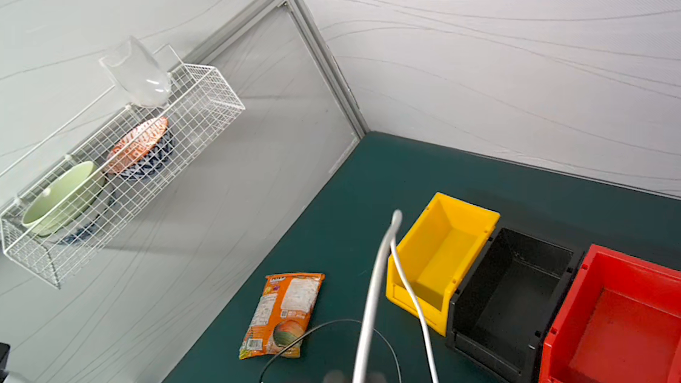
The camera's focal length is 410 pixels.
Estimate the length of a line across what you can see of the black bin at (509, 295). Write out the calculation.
Real size ≈ 18.2 cm
Edge pixels: (484, 367), (531, 236)
Size in the image = sqrt((531 - 484)^2 + (367 - 236)^2) = 139 px
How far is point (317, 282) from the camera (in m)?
0.774
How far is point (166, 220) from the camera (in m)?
0.806
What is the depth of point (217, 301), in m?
0.908
